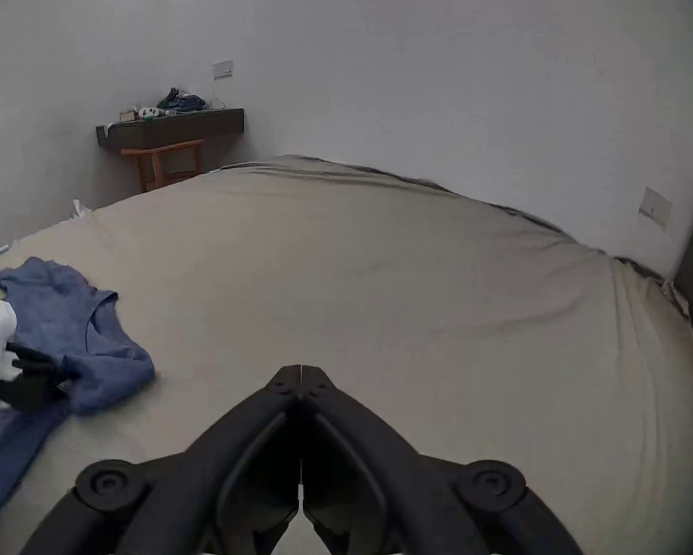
Prompt: What's the distance to pixel x=91, y=86 from the camera position?
Response: About 38.7 in.

Prompt: Along the viewing direction, how far away is pixel x=243, y=33?
Response: About 40.4 in.

Prompt: depth check: pixel x=496, y=202 beyond pixel x=267, y=230?
Response: Yes.

Prompt: camera to pixel x=514, y=429 longer than camera to pixel x=302, y=36?
Response: No.

Prompt: Work out how far pixel x=86, y=189 is from the camera's viewpoint.
Response: About 50.0 in.

